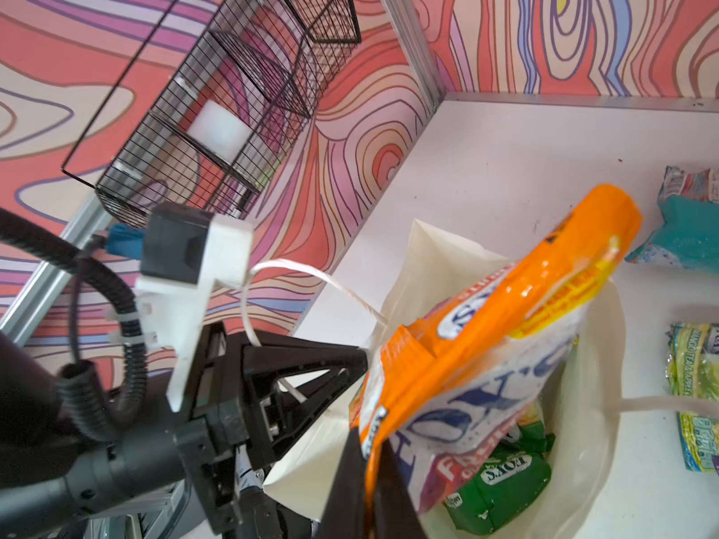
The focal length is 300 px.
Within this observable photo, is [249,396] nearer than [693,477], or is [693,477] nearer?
[249,396]

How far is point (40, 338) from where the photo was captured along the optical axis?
432mm

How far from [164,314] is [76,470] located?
8.6 cm

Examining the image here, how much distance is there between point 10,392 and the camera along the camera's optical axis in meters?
0.127

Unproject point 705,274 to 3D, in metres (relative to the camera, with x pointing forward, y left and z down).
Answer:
(0.320, -0.375, 0.005)

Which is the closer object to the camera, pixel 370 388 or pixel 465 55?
pixel 370 388

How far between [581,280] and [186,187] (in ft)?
1.706

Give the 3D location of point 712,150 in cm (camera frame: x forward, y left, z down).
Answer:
(36.4, -43.6, -13.7)

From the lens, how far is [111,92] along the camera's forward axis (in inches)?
15.08

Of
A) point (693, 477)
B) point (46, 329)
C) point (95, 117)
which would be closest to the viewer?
point (693, 477)

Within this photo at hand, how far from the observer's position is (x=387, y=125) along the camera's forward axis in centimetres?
67.4

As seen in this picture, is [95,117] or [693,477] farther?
[95,117]

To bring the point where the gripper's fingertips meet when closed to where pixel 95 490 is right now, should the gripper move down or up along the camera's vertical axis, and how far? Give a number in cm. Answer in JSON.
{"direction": "down", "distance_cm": 5.5}

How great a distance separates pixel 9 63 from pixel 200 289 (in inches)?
16.34

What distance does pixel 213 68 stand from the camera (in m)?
0.426

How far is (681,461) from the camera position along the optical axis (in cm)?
28.0

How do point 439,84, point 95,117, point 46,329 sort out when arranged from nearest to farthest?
point 95,117
point 46,329
point 439,84

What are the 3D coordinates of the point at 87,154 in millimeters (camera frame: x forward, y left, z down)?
(395, 351, -139)

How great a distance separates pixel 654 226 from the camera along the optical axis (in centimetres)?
36.4

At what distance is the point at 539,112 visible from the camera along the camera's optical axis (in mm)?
524

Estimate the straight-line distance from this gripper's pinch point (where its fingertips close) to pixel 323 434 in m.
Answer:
0.148

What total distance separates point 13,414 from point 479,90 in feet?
2.505

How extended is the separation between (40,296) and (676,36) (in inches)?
34.56

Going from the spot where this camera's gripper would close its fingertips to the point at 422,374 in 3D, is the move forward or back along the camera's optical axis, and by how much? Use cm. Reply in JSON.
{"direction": "back", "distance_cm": 1.9}

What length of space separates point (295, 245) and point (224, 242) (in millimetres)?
503

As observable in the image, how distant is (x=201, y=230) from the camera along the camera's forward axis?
145 millimetres

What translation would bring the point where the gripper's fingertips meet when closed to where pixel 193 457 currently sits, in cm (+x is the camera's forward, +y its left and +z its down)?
(4.7, 8.0, 3.2)
